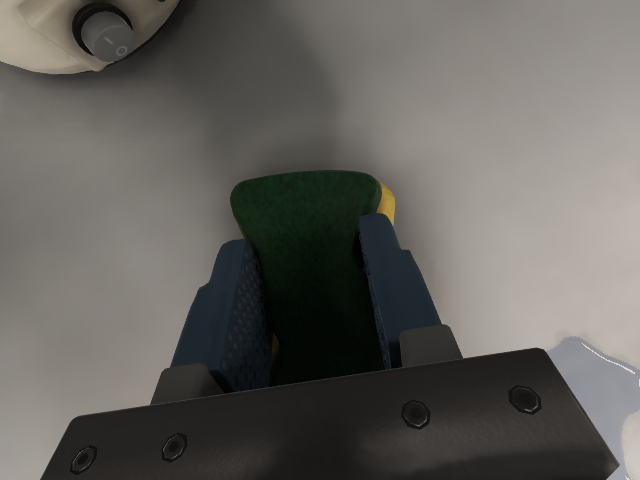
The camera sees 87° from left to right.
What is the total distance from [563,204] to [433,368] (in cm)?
14.7

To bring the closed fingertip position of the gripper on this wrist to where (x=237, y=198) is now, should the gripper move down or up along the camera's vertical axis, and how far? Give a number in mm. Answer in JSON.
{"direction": "up", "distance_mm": 25}

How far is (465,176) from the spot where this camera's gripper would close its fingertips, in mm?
94

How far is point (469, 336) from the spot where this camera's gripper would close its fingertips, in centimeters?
9.3

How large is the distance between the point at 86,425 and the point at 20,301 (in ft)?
0.56

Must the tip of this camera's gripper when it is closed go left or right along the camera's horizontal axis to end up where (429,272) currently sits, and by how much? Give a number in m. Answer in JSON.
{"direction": "right", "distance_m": 0.058}

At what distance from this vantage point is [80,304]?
18.5 cm

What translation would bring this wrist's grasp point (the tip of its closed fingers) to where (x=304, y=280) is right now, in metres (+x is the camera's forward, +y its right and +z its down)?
(-0.005, -0.003, 0.005)

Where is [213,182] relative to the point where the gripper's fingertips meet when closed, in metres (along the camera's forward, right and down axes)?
(0.049, -0.054, -0.040)

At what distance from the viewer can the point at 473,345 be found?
0.545ft

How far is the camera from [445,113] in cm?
17.0

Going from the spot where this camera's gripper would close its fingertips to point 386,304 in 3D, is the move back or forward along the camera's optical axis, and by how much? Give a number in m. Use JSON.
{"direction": "back", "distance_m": 0.046}

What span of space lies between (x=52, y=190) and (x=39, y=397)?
4.52 inches

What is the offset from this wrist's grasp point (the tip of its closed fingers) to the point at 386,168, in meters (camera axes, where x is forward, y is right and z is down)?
(0.041, 0.037, -0.046)

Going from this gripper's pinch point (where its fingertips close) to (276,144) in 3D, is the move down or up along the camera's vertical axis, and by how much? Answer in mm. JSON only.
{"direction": "up", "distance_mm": 60}

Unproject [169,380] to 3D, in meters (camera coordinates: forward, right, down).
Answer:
(0.078, -0.035, 0.033)

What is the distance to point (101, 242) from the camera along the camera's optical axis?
0.18 metres

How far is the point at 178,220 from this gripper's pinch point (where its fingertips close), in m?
0.09

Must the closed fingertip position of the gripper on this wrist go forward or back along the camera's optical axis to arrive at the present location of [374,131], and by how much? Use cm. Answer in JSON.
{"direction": "forward", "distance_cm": 4.2}

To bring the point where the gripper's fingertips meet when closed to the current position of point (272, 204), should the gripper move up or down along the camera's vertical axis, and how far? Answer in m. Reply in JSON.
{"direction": "up", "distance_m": 0.023}
